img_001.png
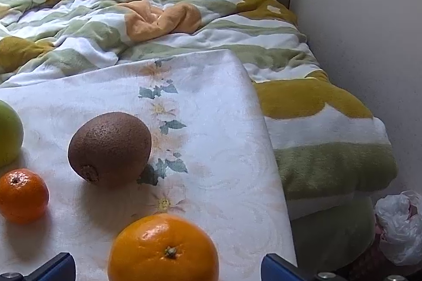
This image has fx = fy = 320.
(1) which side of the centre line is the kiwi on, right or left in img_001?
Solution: Left.
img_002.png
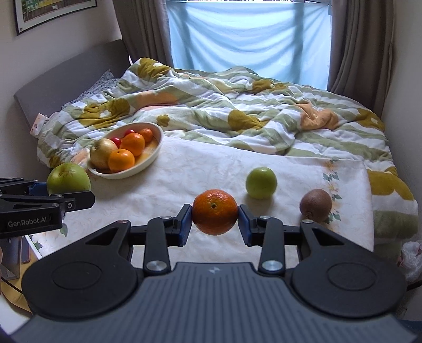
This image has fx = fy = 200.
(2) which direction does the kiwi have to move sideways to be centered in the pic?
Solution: Left.
